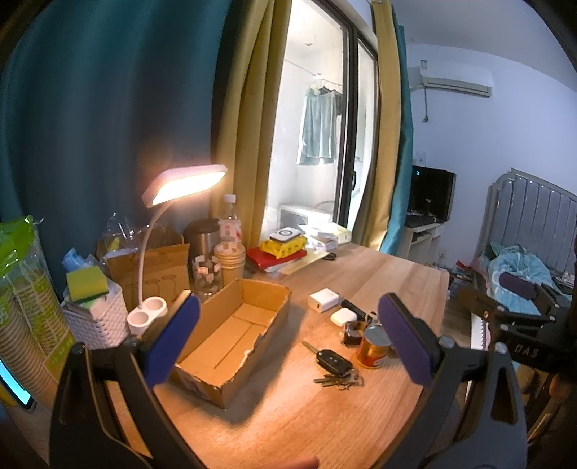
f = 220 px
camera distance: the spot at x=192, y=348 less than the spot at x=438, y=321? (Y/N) Y.
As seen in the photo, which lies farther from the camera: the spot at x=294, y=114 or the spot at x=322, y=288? The spot at x=294, y=114.
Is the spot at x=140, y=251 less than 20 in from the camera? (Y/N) Y.
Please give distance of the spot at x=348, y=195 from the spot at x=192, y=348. ~48.3 in.
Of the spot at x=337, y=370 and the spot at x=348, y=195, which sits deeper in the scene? The spot at x=348, y=195.
